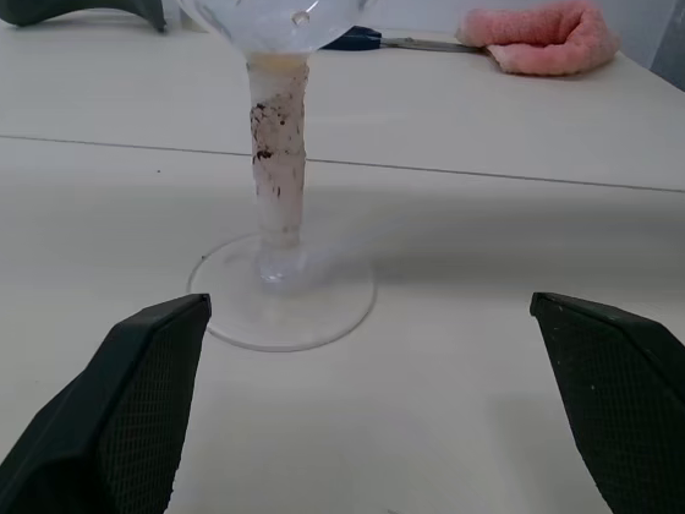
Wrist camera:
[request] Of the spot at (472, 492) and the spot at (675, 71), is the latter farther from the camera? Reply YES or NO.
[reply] YES
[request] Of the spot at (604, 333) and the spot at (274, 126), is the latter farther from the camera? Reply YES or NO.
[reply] YES
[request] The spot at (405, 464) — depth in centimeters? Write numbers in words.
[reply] thirteen centimetres
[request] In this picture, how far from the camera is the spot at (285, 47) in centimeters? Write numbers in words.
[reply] thirteen centimetres
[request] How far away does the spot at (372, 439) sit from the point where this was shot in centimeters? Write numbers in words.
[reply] thirteen centimetres
